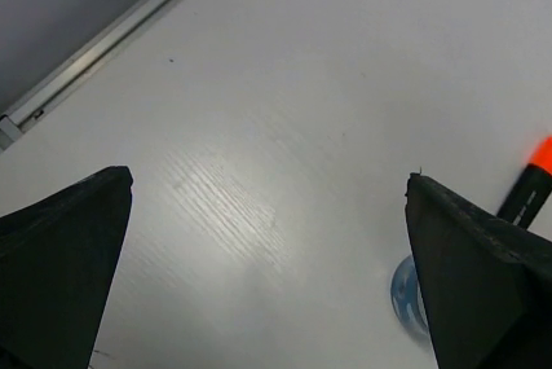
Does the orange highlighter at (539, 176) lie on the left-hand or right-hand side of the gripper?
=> For the orange highlighter at (539, 176), it's right.
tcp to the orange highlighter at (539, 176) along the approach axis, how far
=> Approximately 0.14 m.
